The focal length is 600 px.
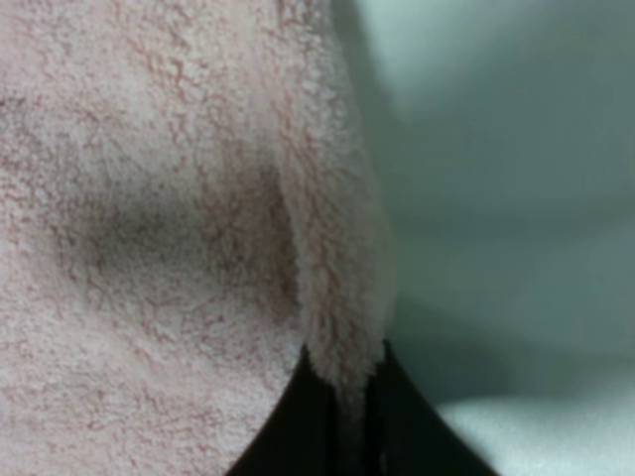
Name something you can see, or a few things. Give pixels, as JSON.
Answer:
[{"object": "towel", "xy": [150, 248]}]

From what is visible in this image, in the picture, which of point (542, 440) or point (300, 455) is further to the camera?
point (542, 440)

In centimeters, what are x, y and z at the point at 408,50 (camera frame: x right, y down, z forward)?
(1.5, -3.3, 10.5)

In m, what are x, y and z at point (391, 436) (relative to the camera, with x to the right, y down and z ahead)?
(0.010, 0.028, 0.088)

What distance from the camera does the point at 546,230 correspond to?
0.364 feet

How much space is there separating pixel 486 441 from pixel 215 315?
61 millimetres

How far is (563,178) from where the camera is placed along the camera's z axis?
4.28 inches

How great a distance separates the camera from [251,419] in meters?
0.123

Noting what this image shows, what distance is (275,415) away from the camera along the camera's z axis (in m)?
0.094

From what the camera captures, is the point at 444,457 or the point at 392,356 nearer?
the point at 444,457

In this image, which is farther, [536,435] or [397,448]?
[536,435]

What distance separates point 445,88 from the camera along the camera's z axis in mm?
107

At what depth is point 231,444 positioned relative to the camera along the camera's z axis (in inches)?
4.97

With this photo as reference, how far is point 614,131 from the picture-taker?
104 mm

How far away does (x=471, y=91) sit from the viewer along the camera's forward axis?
106 millimetres
